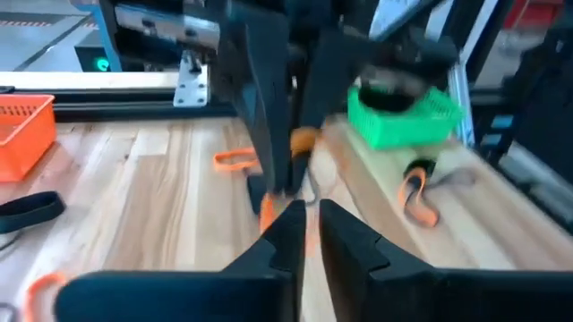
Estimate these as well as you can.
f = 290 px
the point at [359, 53] camera depth (inches) = 5.5
the point at [325, 166]–the point at [359, 53] distance (inches) = 9.9
the point at [222, 254] or the point at [18, 50] nearer camera = point at [222, 254]
estimated 3D distance, the point at [558, 137] to the point at [222, 254] (inches) = 89.7
the point at [325, 166] camera depth (inches) = 15.2
depth diff the point at [414, 127] - the point at [139, 219] (inches) = 4.6
the point at [558, 137] depth (inches) = 69.1
